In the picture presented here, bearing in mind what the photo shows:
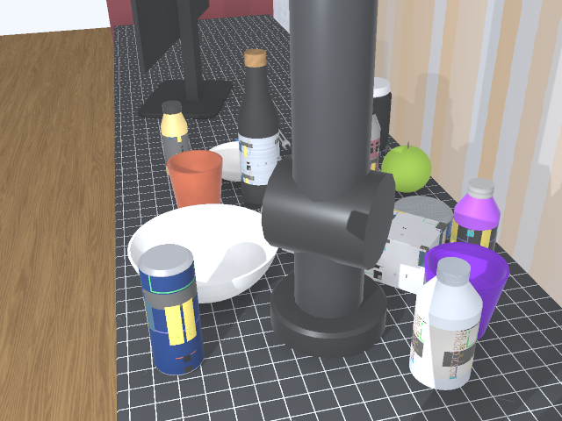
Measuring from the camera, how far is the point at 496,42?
1289 millimetres

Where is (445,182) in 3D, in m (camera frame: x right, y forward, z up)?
(0.425, 1.603, 0.071)

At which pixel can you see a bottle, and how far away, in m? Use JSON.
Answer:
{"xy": [256, 131], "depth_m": 0.878}

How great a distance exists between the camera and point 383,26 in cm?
186.7

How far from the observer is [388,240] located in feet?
2.422

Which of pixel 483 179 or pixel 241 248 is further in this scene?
pixel 241 248

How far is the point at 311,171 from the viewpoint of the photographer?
58.2 centimetres

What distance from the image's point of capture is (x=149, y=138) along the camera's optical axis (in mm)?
1185

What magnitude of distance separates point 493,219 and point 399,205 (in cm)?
16.0

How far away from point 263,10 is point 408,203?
1370 mm

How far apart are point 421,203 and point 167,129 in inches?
16.48

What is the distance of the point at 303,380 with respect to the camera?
63.5cm

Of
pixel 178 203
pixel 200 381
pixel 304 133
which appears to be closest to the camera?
pixel 304 133

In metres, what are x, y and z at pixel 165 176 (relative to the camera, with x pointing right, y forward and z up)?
(-0.194, 1.042, 0.057)

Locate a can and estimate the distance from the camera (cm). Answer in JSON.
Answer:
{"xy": [172, 308], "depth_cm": 59.5}

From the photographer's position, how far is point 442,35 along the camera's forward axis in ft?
4.969

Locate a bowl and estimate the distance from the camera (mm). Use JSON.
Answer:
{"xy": [212, 246], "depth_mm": 830}

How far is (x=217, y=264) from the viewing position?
2.655ft

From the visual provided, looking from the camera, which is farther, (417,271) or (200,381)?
(417,271)

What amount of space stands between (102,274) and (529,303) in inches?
62.05
